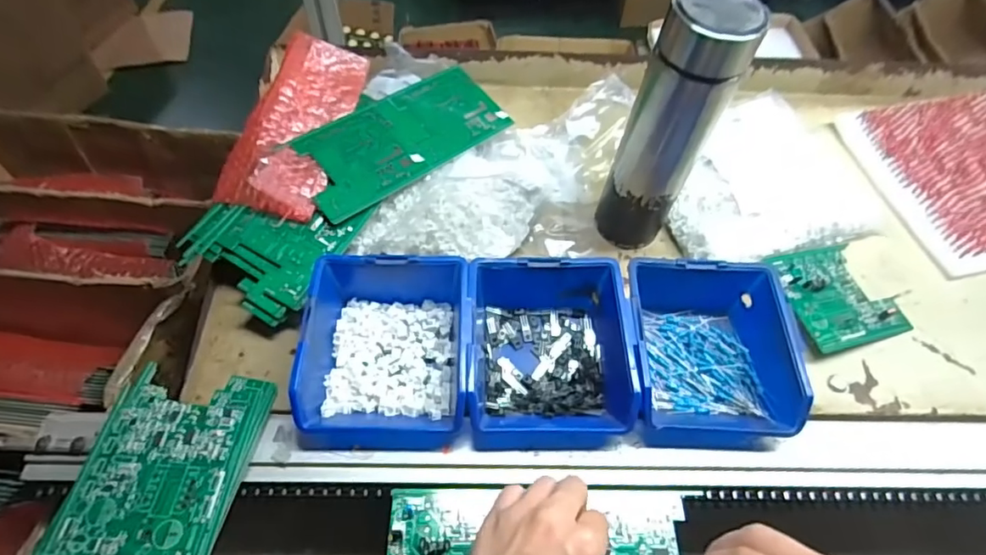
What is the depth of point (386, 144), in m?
0.513
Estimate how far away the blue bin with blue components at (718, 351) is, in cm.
41.7
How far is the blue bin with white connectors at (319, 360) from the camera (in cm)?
40.5
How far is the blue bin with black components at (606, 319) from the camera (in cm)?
40.9
